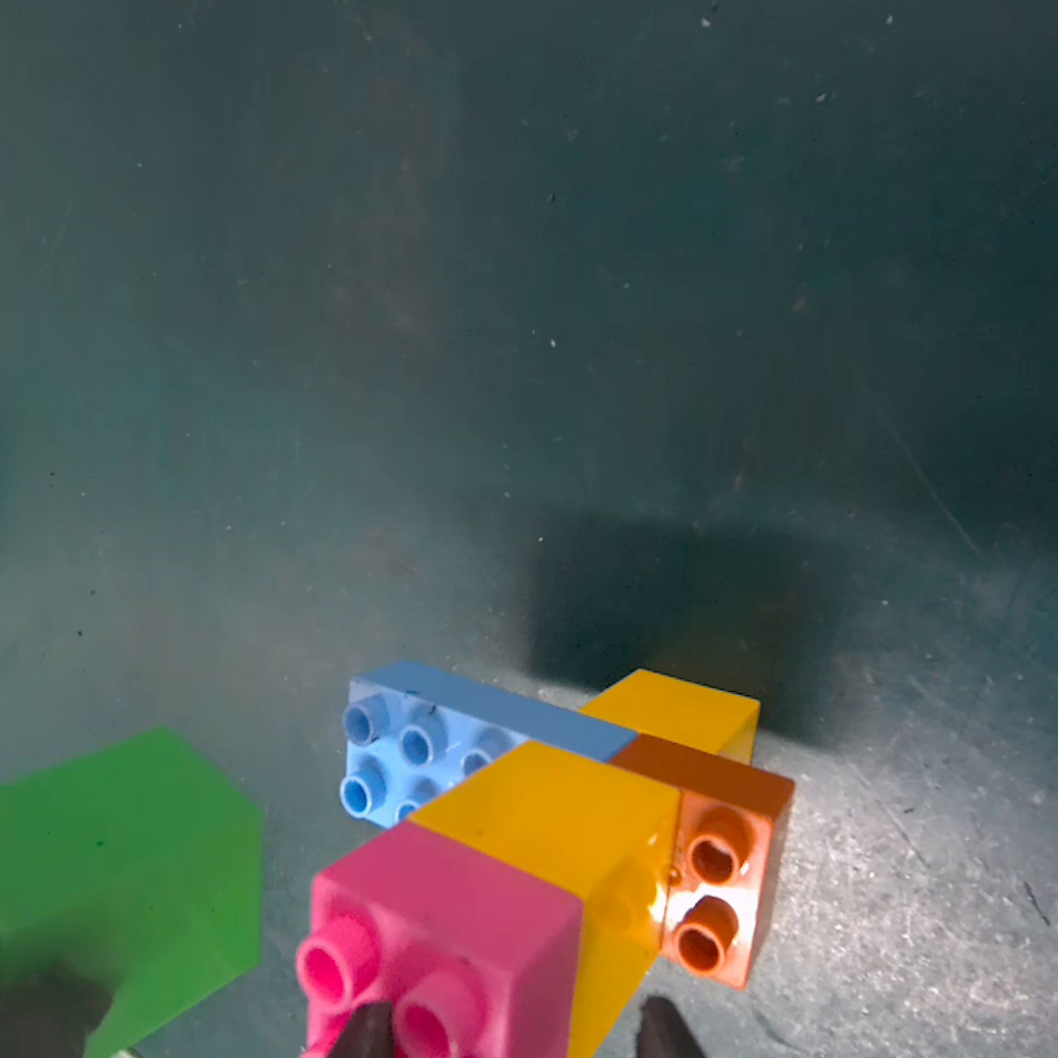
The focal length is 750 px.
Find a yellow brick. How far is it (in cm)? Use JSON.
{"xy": [660, 705], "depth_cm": 16.9}
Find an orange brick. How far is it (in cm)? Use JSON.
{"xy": [734, 798], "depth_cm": 12.7}
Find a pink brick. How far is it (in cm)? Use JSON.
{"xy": [452, 937], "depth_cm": 8.9}
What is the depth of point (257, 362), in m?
0.245
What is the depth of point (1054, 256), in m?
0.143
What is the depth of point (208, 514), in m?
0.266
